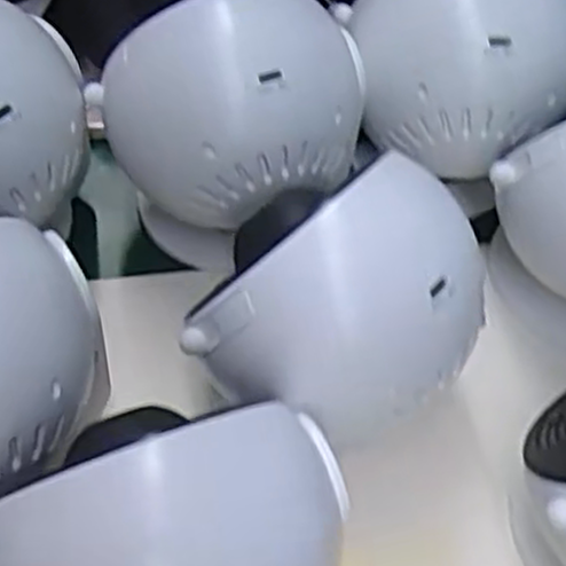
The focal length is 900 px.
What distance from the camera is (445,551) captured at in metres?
0.344

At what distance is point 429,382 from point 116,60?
173mm

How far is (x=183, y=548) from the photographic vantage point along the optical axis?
0.241m

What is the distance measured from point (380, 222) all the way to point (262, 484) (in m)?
0.091

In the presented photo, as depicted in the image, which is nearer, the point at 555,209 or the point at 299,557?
the point at 299,557

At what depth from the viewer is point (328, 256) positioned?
0.941 feet

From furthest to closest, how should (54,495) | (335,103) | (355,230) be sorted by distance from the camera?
(335,103) → (355,230) → (54,495)

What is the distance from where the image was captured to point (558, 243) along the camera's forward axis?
358 millimetres

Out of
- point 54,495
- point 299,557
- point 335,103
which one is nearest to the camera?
point 54,495

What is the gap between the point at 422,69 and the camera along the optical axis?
0.370 meters

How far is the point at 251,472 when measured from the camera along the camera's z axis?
251 millimetres

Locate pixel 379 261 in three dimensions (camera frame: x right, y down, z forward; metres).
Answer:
(0.031, -0.007, 0.289)

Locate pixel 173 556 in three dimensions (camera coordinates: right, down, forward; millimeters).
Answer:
(-29, 72, 240)

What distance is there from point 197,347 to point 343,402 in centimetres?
5.3

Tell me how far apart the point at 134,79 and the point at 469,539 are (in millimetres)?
219

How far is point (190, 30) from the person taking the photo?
336 millimetres

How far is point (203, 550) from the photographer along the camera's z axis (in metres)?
0.243

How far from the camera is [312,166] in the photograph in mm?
357

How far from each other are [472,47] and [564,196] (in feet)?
0.230

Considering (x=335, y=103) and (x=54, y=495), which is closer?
(x=54, y=495)

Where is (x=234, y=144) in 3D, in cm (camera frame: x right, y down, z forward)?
(-1.9, -5.3, 33.8)

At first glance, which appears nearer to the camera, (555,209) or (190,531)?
(190,531)

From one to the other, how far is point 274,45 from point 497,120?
0.104m
